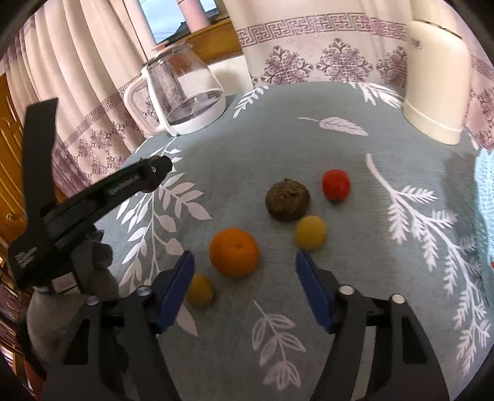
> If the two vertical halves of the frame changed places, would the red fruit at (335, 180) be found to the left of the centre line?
Yes.
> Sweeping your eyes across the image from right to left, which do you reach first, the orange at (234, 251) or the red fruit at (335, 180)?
The red fruit.
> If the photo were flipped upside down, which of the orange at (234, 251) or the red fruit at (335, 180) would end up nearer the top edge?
The orange.
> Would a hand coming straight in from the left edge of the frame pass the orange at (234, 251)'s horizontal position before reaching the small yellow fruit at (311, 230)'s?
Yes.
